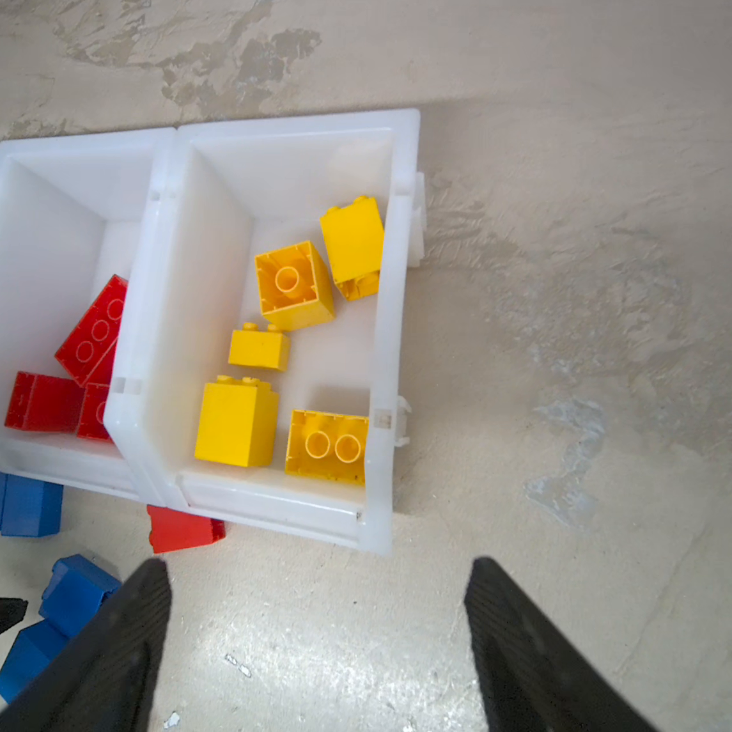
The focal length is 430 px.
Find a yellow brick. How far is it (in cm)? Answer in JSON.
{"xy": [238, 421], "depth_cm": 22.6}
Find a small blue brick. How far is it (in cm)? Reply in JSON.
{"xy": [38, 642], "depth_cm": 24.5}
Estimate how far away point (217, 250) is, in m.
0.243
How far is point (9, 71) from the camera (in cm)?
39.4
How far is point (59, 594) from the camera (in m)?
0.262
